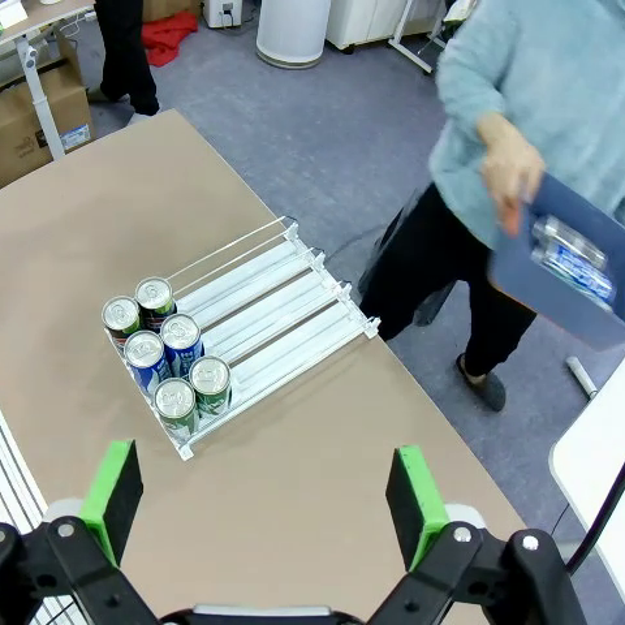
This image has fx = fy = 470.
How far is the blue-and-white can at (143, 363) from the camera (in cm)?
61.8
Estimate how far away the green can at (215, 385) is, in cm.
57.2
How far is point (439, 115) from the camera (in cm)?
236.9
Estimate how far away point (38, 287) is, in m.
0.77
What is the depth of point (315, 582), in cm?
59.9
